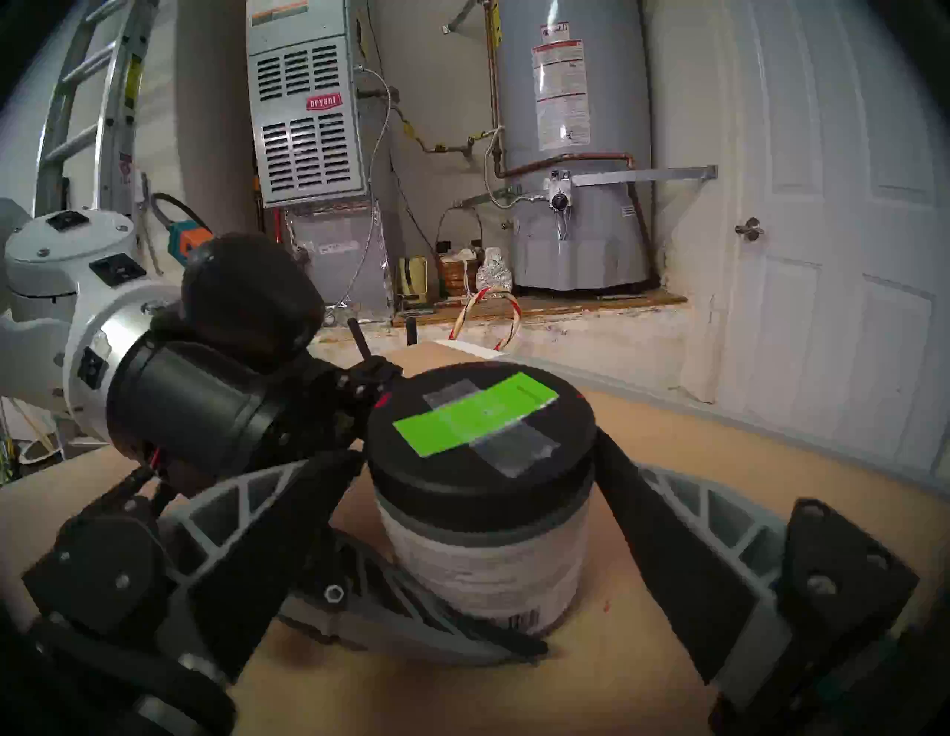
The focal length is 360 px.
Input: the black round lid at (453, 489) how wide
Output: About 6.2 cm.
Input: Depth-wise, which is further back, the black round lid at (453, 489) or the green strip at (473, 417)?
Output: Looks like the green strip.
